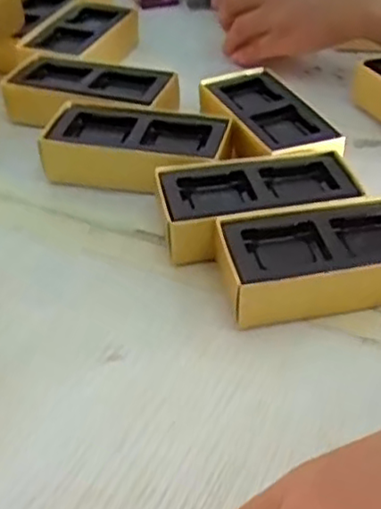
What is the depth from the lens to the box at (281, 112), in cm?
46.5
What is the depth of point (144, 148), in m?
0.427
